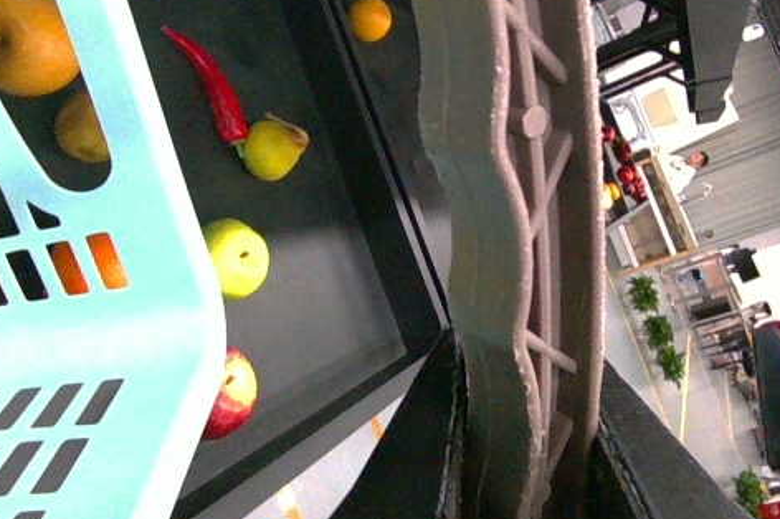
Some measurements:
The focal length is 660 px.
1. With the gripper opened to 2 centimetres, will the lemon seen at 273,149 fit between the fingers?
nope
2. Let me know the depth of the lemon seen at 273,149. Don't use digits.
seventy-four centimetres
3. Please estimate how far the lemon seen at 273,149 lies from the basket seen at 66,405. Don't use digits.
fifty-two centimetres
